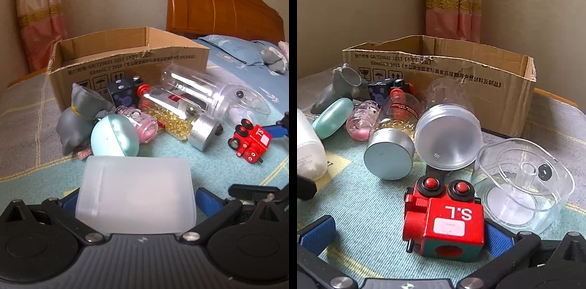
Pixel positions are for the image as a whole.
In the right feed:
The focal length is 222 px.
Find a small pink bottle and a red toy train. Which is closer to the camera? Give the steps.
Small pink bottle: pixel (362, 120), depth ~ 22.6 cm
Red toy train: pixel (443, 225), depth ~ 12.5 cm
Depths: 12.5 < 22.6
Closer to the camera: red toy train
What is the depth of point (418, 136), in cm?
17.0
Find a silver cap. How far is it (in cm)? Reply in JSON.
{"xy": [390, 154], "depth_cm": 17.1}
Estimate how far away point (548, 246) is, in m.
0.08
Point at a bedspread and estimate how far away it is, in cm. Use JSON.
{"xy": [367, 231], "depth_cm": 15.1}
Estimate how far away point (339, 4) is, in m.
0.46
